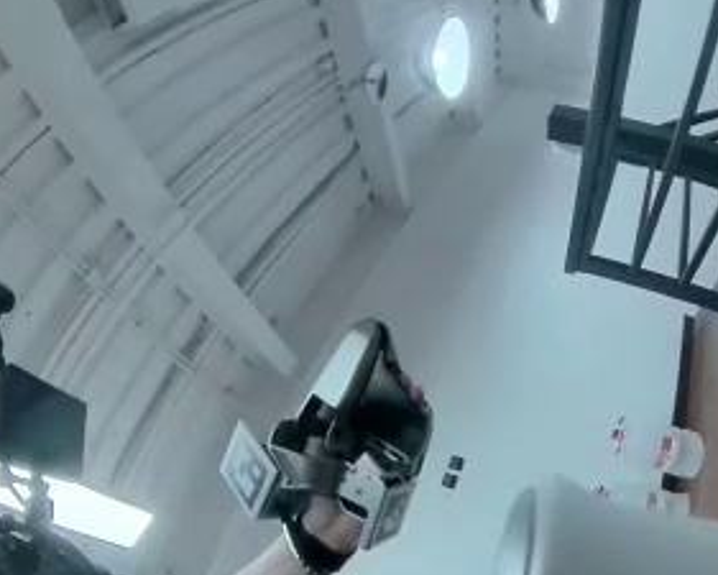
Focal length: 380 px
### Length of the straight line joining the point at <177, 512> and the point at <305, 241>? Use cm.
212.4 cm

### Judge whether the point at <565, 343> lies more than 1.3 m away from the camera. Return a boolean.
True

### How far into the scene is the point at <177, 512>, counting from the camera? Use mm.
2370 mm

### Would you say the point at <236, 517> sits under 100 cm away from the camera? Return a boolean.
False

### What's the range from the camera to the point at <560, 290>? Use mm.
2646 mm

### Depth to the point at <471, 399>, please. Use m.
2.312 m

